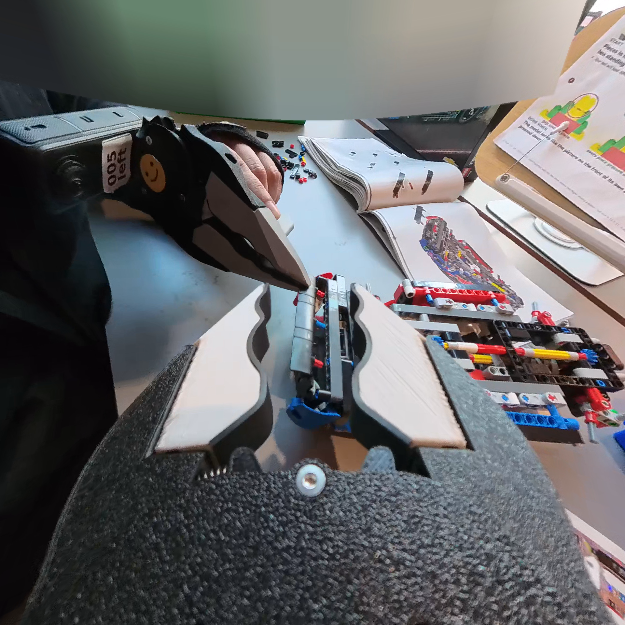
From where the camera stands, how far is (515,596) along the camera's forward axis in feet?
0.13

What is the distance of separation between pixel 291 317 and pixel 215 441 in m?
0.21

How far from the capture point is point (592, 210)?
1.152 feet

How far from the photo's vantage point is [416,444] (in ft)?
0.20

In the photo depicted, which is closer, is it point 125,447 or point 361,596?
point 361,596

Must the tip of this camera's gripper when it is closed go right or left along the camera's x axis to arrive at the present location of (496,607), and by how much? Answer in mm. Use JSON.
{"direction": "right", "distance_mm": 27}

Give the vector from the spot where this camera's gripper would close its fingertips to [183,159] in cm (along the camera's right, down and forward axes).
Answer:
(-8.8, -9.1, 2.8)

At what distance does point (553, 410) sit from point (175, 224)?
0.31 meters

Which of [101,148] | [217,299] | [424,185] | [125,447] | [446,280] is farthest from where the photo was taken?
[424,185]

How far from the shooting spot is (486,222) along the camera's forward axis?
46.8cm

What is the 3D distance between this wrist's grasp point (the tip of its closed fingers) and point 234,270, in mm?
87

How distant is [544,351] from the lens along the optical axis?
213mm

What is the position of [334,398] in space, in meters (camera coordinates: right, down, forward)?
(0.013, 0.051, 0.155)

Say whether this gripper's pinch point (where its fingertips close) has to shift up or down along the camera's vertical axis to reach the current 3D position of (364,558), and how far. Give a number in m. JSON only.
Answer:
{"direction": "down", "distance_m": 0.053}

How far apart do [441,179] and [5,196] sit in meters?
0.49

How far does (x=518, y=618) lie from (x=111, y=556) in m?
0.06

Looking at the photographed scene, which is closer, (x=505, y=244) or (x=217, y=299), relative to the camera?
(x=217, y=299)

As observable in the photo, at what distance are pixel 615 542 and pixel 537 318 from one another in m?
0.18

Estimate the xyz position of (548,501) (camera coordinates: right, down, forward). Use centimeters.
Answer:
(4.7, 3.8, 5.2)

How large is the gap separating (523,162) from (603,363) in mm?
333

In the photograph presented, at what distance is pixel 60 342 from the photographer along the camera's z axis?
7.39 inches

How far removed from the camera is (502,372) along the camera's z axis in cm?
20.6

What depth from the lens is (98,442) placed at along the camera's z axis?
204mm

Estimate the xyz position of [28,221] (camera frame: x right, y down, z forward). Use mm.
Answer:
(-163, -52, 150)

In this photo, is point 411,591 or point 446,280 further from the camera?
point 446,280

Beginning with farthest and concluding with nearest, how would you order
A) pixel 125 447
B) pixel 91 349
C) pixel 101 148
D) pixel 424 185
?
pixel 424 185, pixel 91 349, pixel 101 148, pixel 125 447

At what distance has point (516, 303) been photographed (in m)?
0.34
